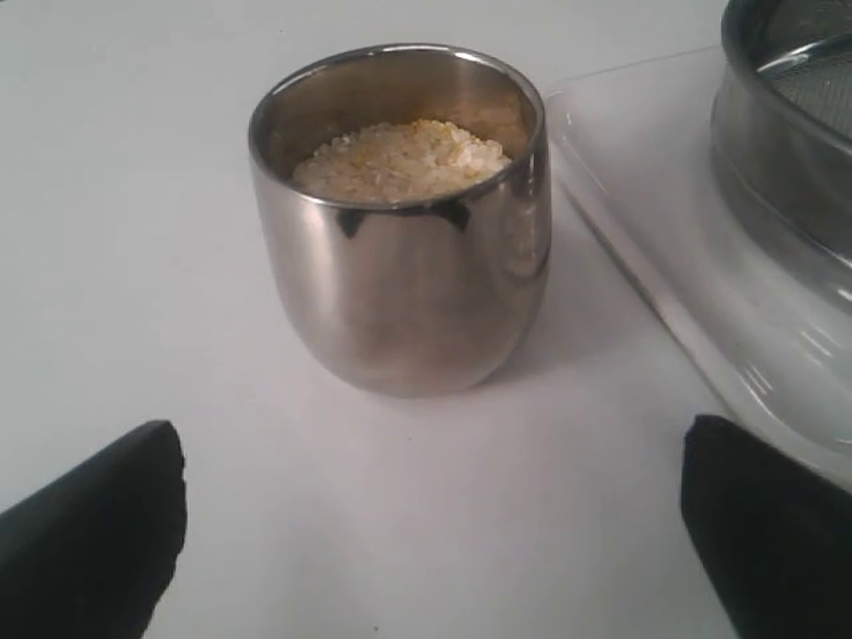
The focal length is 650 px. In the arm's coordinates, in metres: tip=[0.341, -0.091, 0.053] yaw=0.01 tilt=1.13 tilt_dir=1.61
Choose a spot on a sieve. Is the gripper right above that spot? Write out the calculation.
Sieve: pixel (782, 109)
Spot straight below the gripper: (440, 566)
Offset right in the image ≈ 0.099 m
Offset up in the image ≈ 0.106 m
Image right, in the arm's axes = (cos(yaw), sin(yaw)) = (cos(0.01), sin(0.01)) = (1.000, 0.010)
Image up, in the arm's axes = (-sin(yaw), cos(yaw)) = (-0.010, 1.000)
Move = offset right × image right + offset up × image up = 0.099 × (1.000, 0.010) + 0.106 × (-0.010, 1.000) = (0.098, 0.107) m
Target = tip + move = (0.341, -0.091) + (0.098, 0.107) = (0.439, 0.016) m
Distance to move = √(0.098² + 0.107²) = 0.145 m
Lined up (within 0.02 m)? 0.145 ≥ 0.02, so no
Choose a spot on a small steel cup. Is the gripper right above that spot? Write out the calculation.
Small steel cup: pixel (409, 298)
Spot straight below the gripper: (440, 566)
Offset right in the image ≈ -0.005 m
Offset up in the image ≈ 0.039 m
Image right, in the arm's axes = (cos(yaw), sin(yaw)) = (cos(0.01), sin(0.01)) = (1.000, 0.010)
Image up, in the arm's axes = (-sin(yaw), cos(yaw)) = (-0.010, 1.000)
Move = offset right × image right + offset up × image up = -0.005 × (1.000, 0.010) + 0.039 × (-0.010, 1.000) = (-0.005, 0.039) m
Target = tip + move = (0.341, -0.091) + (-0.005, 0.039) = (0.336, -0.052) m
Distance to move = √((-0.005)² + 0.039²) = 0.039 m
Lined up (within 0.02 m)? 0.039 ≥ 0.02, so no
